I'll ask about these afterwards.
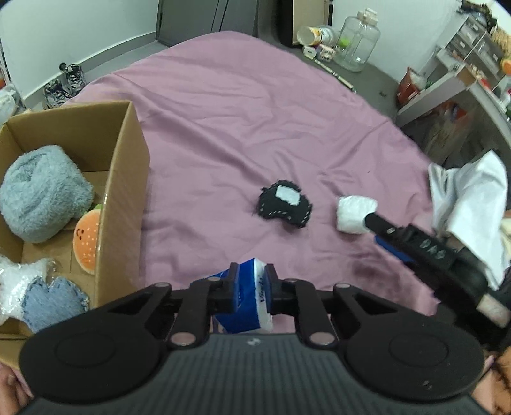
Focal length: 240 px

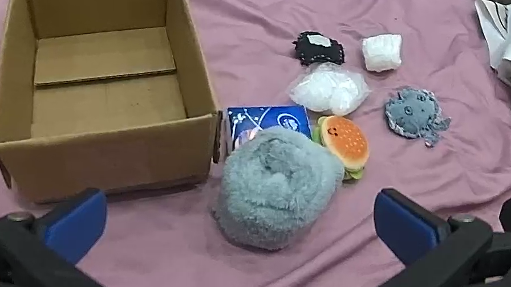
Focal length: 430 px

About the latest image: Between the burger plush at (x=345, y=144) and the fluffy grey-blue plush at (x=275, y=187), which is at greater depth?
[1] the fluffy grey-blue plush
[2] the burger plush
[2] the burger plush
